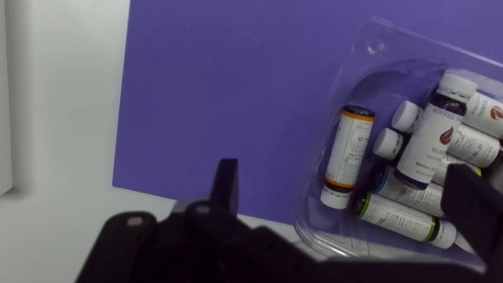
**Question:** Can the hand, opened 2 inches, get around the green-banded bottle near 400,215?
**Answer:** yes

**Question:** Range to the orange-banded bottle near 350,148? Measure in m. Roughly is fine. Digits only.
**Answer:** 0.28

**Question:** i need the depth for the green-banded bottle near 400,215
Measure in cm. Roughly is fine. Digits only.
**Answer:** 29

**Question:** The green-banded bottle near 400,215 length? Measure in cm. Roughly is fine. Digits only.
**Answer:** 8

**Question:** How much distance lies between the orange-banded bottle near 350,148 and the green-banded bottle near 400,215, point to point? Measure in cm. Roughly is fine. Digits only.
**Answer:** 7

